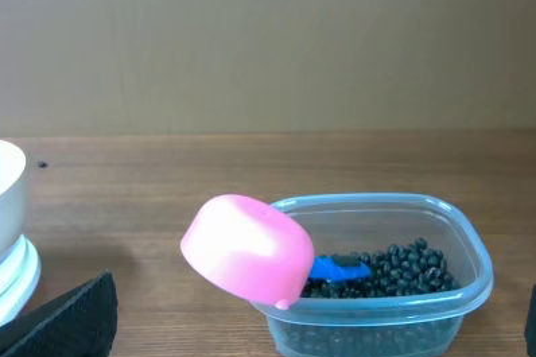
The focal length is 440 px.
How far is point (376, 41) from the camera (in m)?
0.592
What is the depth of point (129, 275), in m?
0.369
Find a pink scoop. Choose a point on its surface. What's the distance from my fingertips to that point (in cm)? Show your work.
Where the fingertips would meet: at (328, 302), depth ≈ 9.5 cm
Pink scoop: at (245, 244), depth ≈ 21.8 cm
Forward = object depth − fingertip depth = 21.8 − 9.5 = 12.3 cm
Right of the fingertips ≈ -4.2 cm
Down from the fingertips ≈ 1.6 cm
Distance = √(forward² + right² + down²) = √(12.3² + (-4.2)² + 1.6²) = 13.1 cm
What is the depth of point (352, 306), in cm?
24.4
